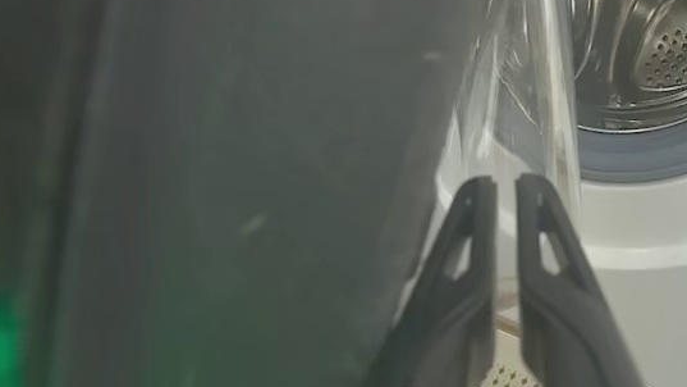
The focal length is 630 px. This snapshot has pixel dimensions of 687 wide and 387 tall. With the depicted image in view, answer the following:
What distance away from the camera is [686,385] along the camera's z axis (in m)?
0.561

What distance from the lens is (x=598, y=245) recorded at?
537 mm

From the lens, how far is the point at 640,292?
0.529 metres

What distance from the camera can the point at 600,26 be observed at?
75.2 centimetres

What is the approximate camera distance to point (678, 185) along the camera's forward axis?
0.487 m

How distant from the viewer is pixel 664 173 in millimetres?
485
